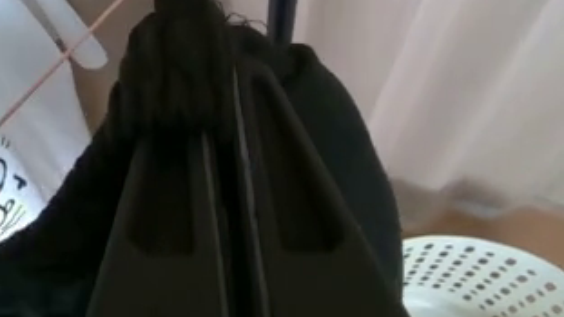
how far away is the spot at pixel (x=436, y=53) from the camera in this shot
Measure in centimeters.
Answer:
91cm
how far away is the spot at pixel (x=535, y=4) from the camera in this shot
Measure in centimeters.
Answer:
81cm
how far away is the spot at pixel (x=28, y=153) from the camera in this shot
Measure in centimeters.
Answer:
73cm
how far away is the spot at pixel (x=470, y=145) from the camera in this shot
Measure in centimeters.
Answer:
117cm
